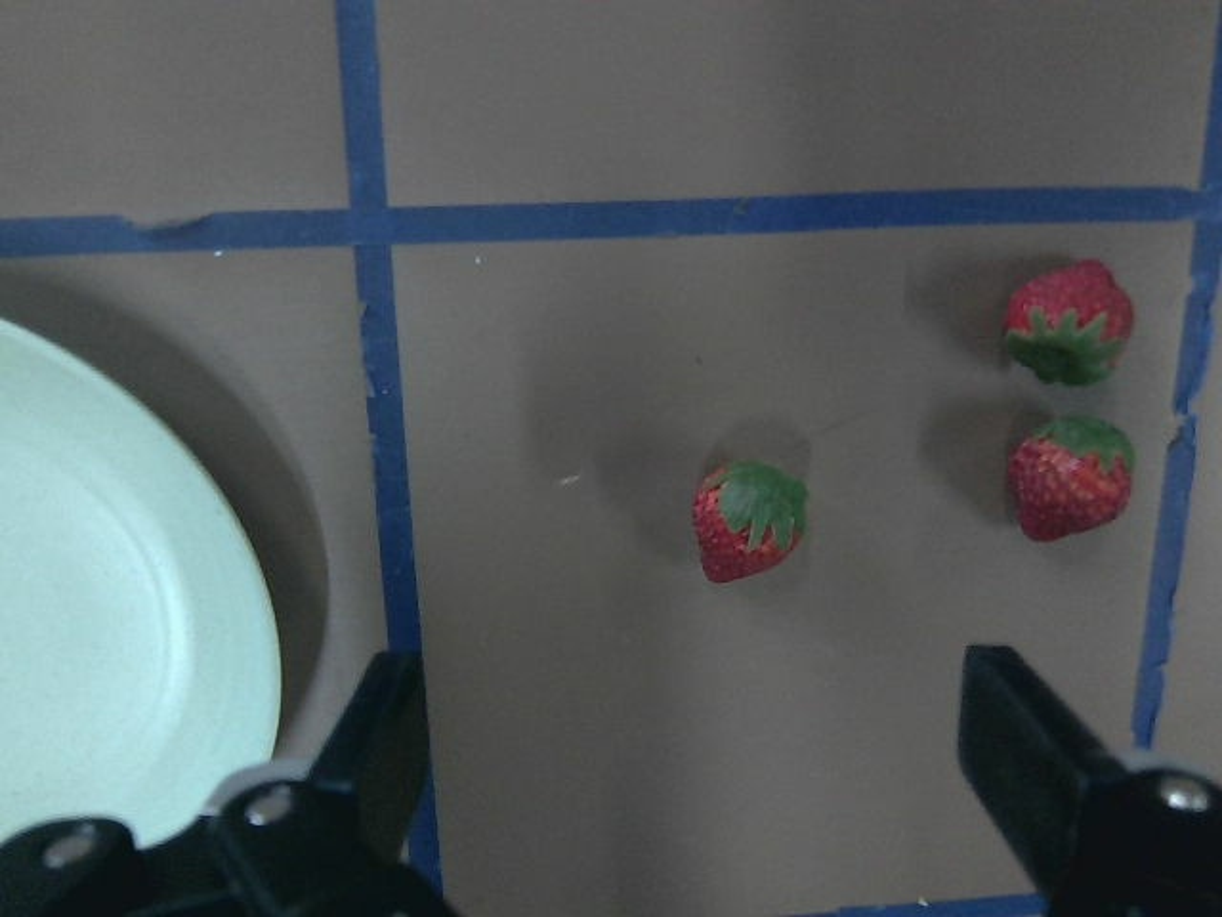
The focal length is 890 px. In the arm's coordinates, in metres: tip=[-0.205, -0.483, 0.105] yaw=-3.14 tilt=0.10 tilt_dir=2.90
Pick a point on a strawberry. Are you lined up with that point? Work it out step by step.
Strawberry: at (749, 511)
Going straight down, the gripper lands at: (636, 506)
Offset right in the image ≈ 0.027 m
Offset up in the image ≈ 0.005 m
Image right, in the arm's axes = (cos(yaw), sin(yaw)) = (cos(-3.14), sin(-3.14)) = (-1.000, -0.002)
Image up, in the arm's axes = (-sin(yaw), cos(yaw)) = (0.002, -1.000)
Move = offset right × image right + offset up × image up = 0.027 × (-1.000, -0.002) + 0.005 × (0.002, -1.000) = (-0.027, -0.005) m
Target = tip + move = (-0.205, -0.483) + (-0.027, -0.005) = (-0.232, -0.488) m
Length of the move = √((-0.027)² + (-0.005)²) = 0.027 m
Lined up (within 0.02 m)? 0.027 ≥ 0.02, so no
